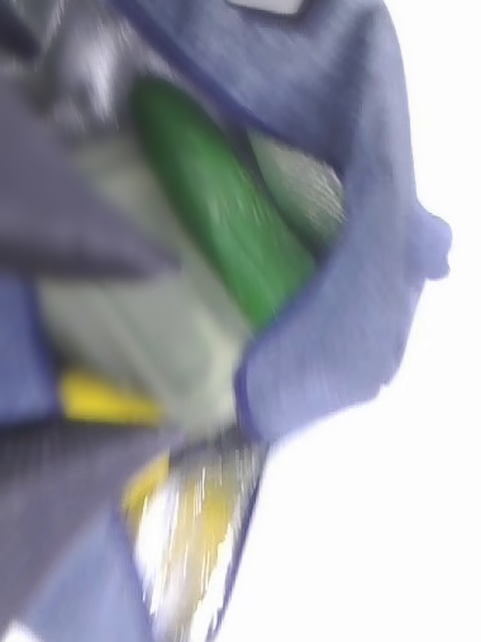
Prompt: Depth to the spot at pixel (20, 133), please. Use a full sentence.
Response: Seen from the camera, the spot at pixel (20, 133) lies at a depth of 7.1 centimeters.

